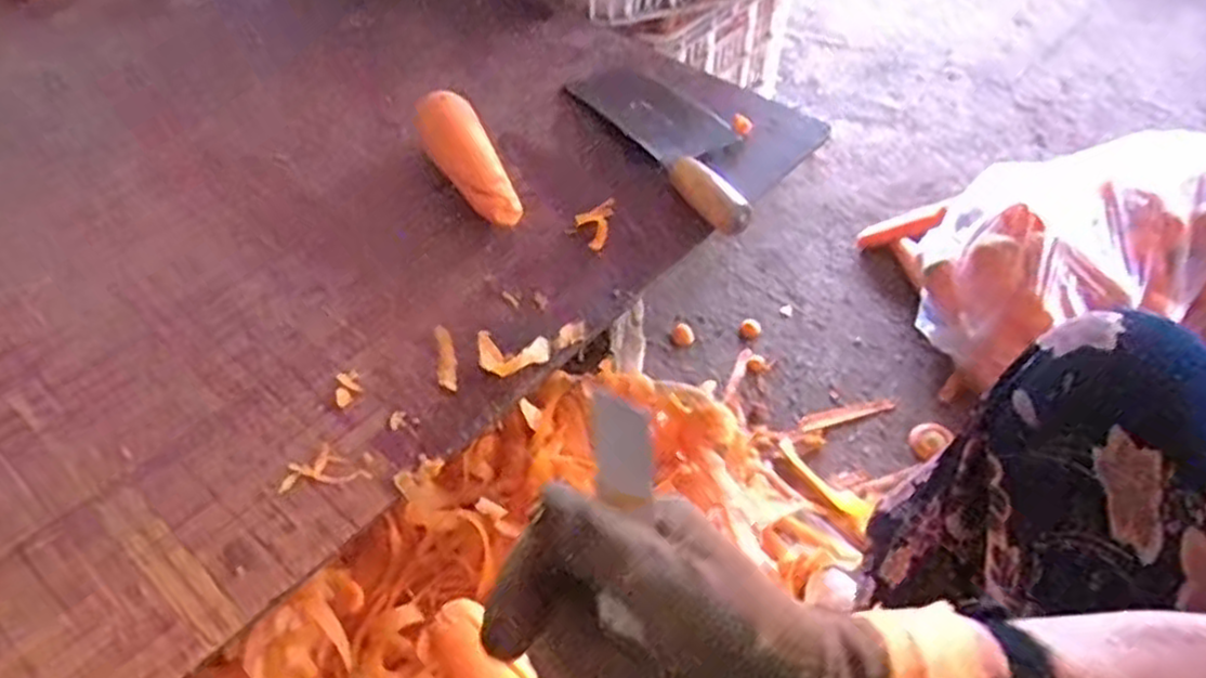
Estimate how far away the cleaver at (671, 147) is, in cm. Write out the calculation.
Edges: (582, 78), (744, 228)
Real size: about 19.7 cm
Size in the image = sqrt((744 - 582)^2 + (228 - 78)^2) = 221 px
Focal length: about 800 px
Distance = focal length * real size / size in the image = 800 * 19.7 / 221 = 71.3 cm
